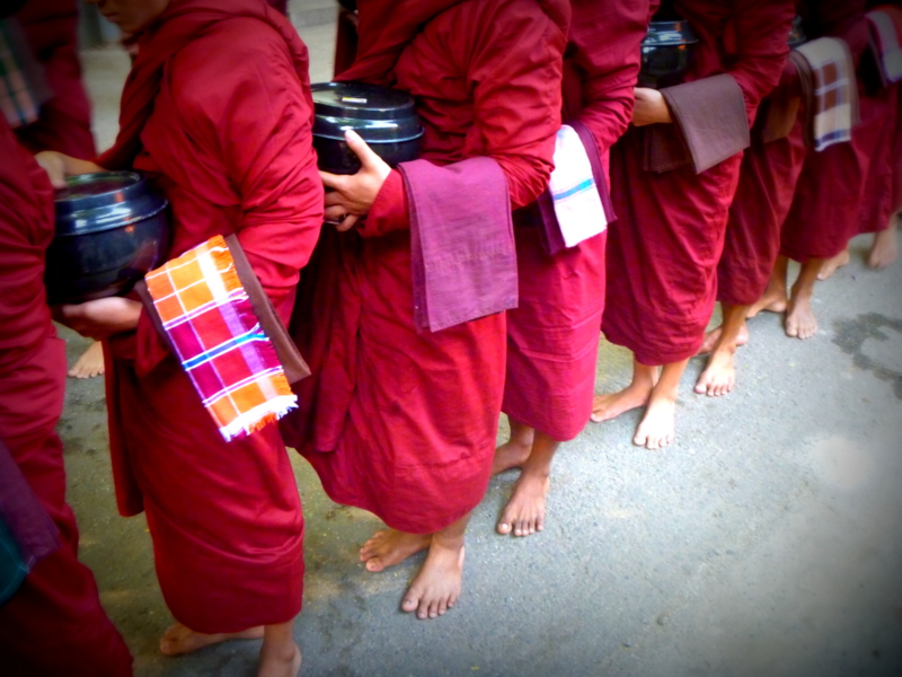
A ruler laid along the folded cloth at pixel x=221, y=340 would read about 30 cm.
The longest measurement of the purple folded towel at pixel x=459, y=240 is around 28 cm.
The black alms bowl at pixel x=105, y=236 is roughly 24 cm across.
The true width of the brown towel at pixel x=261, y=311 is 18 cm.
